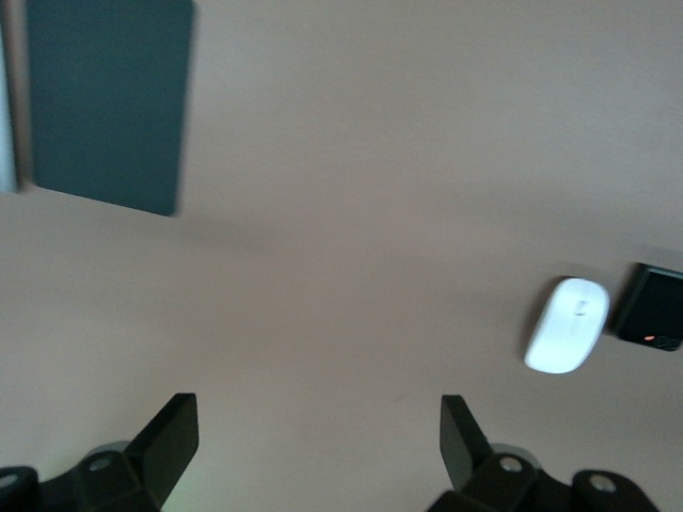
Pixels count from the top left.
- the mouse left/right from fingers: 24 cm right
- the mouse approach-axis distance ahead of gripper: 25 cm
